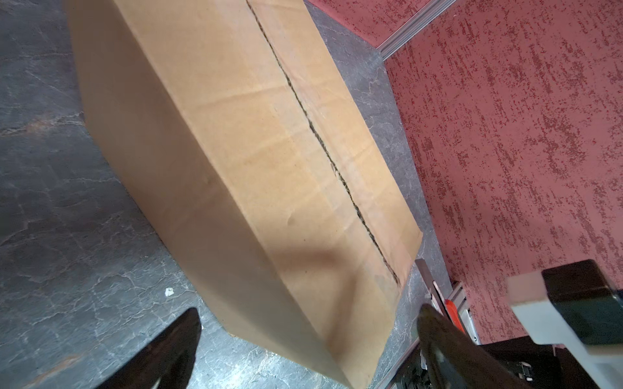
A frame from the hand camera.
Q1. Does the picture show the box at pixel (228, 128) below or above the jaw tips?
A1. Above

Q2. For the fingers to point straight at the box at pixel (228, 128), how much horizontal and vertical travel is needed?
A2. Left 3.3cm, then up 6.9cm

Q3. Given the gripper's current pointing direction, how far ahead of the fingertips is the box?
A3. 3.5cm

